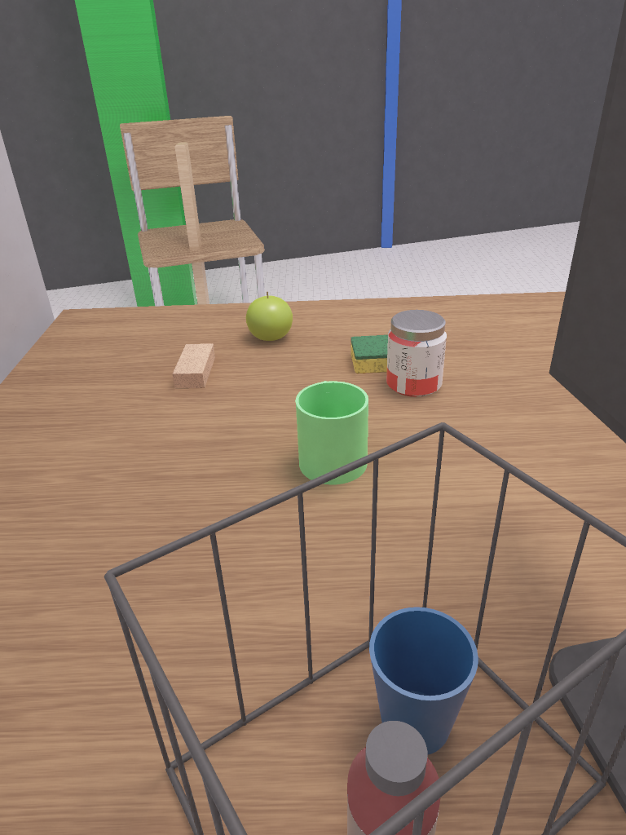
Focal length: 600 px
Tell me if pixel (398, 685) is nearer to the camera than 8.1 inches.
Nope.
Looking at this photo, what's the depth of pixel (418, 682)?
16.9 inches.
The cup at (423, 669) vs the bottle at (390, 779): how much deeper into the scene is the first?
5.5 inches.
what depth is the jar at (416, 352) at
29.2 inches.
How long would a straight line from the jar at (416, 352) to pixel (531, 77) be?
132.7 inches.
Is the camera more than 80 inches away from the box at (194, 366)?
Nope.
